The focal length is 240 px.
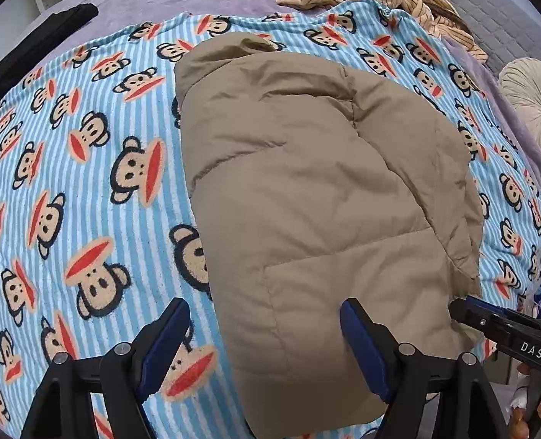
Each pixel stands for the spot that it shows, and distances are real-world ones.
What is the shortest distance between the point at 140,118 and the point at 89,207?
128mm

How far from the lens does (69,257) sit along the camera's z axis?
0.601 ft

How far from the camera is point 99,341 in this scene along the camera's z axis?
0.163 m

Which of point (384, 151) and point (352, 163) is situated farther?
point (384, 151)

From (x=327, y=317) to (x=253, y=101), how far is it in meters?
0.157

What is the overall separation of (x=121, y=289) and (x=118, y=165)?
14.0cm

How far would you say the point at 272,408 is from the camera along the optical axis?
102 mm

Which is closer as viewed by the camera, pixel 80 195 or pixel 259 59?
pixel 259 59

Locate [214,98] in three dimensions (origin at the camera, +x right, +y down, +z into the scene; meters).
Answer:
(-0.043, -0.095, 0.162)

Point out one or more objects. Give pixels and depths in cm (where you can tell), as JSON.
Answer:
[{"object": "tan quilted puffer jacket", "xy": [311, 191], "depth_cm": 13.7}, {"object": "black folded garment", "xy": [29, 53]}]

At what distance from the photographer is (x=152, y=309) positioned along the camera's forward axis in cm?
18.8

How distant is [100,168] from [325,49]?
41.2cm

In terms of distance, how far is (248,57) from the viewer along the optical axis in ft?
0.615

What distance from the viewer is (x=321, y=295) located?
4.53 inches

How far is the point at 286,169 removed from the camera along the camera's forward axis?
0.463 ft

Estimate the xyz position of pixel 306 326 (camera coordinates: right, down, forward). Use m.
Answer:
(0.018, 0.053, 0.107)

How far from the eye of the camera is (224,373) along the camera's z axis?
174 mm

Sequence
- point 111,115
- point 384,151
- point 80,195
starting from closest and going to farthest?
1. point 384,151
2. point 80,195
3. point 111,115
